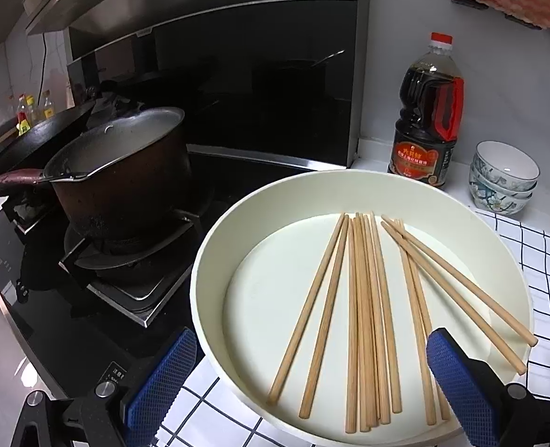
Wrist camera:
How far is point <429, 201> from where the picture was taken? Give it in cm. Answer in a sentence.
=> That's 29.3 centimeters.
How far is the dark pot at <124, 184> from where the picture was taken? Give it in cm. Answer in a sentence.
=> That's 25.9 centimeters.
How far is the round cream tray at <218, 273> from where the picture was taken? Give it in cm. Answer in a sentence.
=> That's 25.7 centimeters.
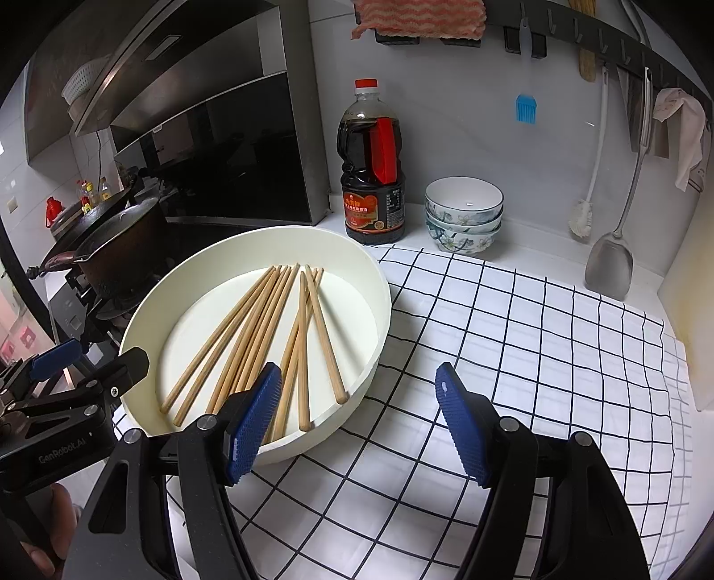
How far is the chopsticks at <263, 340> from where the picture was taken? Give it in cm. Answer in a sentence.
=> That's 27.0 centimeters.
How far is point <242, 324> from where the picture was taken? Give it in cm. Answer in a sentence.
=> That's 29.5 centimeters.
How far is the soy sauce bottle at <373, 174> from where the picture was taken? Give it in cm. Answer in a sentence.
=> That's 36.3 centimeters.
